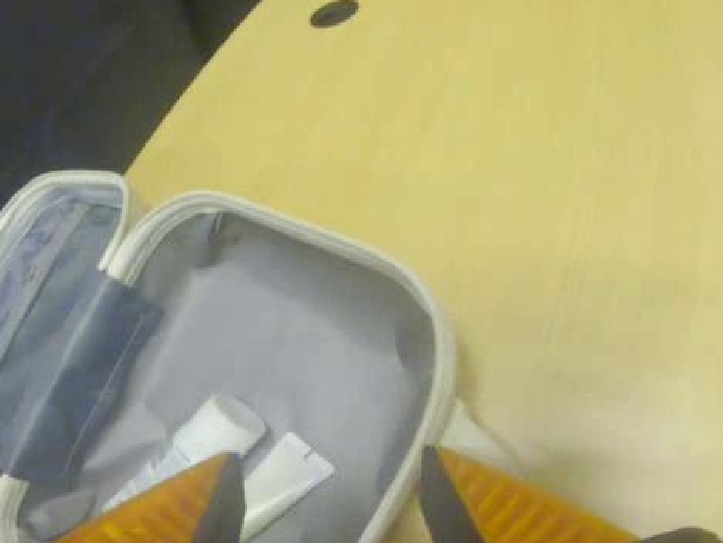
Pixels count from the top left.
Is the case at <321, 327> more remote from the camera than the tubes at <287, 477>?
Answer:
yes
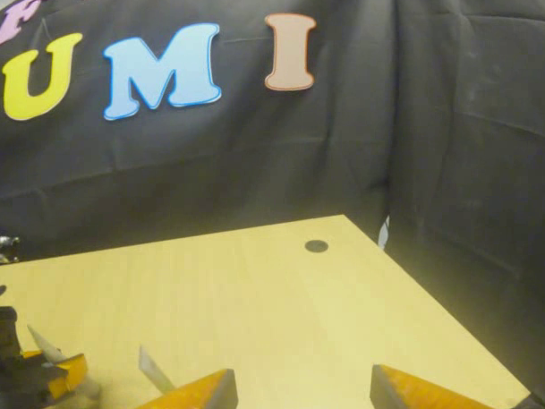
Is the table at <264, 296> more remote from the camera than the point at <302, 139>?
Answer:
no
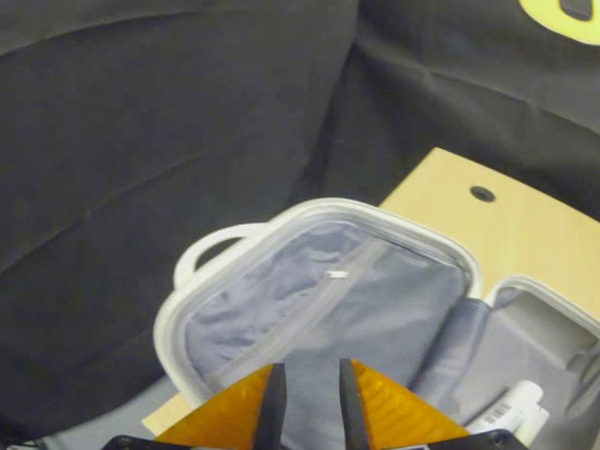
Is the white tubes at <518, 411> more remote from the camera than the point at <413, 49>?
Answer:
no
